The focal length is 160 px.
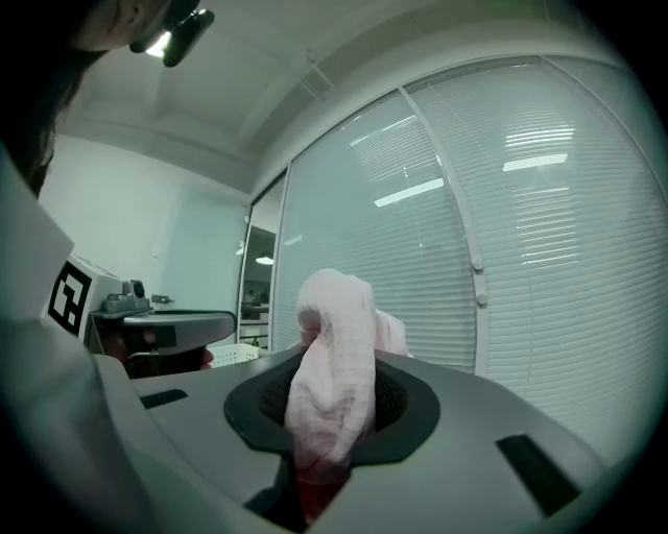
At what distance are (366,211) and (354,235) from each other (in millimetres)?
124

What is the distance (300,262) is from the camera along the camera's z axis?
940 millimetres

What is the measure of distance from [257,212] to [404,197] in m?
2.017

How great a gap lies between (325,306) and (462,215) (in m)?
0.567

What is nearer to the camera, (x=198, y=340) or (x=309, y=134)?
(x=198, y=340)

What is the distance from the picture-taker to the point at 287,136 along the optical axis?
1604mm

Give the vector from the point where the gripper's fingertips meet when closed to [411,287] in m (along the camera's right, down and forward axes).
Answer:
(0.267, 0.017, 0.402)

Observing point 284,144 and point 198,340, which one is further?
point 284,144

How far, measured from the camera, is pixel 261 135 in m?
1.808

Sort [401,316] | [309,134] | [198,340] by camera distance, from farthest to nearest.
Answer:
[309,134]
[401,316]
[198,340]

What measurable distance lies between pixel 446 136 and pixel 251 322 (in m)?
2.705

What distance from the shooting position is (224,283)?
5.280 feet

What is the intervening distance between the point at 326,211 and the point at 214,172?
1997mm

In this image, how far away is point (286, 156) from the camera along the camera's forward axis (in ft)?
4.680

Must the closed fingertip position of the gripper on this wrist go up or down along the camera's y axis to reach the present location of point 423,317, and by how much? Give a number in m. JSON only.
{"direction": "down", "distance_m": 0.113}

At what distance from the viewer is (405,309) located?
0.509 meters

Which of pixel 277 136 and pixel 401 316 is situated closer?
pixel 401 316

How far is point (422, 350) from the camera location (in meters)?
0.442

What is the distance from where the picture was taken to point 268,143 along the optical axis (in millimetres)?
1969

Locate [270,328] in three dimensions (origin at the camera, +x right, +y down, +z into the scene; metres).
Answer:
(-0.450, 0.424, 1.008)

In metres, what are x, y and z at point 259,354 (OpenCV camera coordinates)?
(-0.246, 0.281, 0.442)

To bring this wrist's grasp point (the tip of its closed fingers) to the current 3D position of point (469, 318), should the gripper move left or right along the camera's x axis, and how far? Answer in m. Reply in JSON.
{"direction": "right", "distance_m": 0.400}

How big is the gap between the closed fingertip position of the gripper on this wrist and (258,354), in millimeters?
469

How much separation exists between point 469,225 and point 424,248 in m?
0.167

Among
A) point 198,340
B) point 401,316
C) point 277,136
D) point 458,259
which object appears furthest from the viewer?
point 277,136

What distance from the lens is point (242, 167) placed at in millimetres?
1941

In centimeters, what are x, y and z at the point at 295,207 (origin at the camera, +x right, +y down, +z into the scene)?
(-29.1, -43.7, 109.2)
